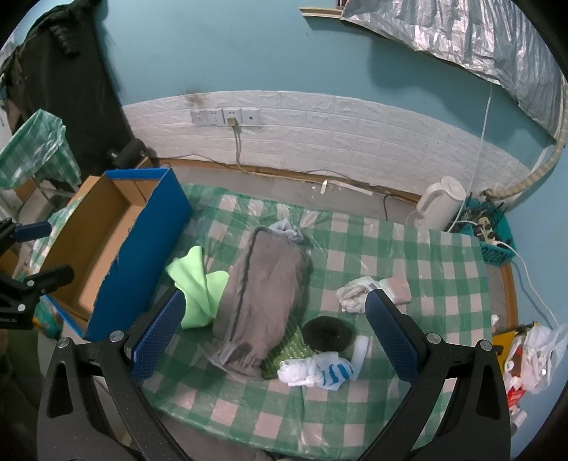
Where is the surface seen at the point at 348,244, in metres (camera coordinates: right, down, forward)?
(0.127, 0.026, 0.362)

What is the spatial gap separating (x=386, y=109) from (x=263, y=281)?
0.709m

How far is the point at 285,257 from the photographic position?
304 mm

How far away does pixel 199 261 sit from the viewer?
33.4 cm

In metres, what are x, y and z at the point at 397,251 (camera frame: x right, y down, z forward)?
(0.218, 0.039, 0.346)

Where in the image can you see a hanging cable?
[238,144]

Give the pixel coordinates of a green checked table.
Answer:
(426, 255)

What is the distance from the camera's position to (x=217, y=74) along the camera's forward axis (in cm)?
66.7

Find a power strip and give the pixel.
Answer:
(486,226)

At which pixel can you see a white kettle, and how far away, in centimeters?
(440, 206), 62.5 centimeters

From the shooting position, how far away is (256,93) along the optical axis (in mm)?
709

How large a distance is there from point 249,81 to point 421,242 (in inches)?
29.73

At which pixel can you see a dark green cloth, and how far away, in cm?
[289, 351], 26.4 cm

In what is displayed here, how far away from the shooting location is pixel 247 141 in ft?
2.985

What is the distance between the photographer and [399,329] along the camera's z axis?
69 mm

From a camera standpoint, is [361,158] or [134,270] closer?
[134,270]

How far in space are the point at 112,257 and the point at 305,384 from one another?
43.5cm

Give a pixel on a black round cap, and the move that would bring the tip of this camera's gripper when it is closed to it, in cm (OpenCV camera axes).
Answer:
(328, 333), offset (6.7, 9.5, 12.0)

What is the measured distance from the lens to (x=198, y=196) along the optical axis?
44.0cm

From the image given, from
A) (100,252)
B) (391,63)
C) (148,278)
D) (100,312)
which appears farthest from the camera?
(391,63)

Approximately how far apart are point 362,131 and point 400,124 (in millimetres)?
154

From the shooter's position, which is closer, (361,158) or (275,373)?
(275,373)

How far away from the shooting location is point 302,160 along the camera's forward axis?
0.916 meters
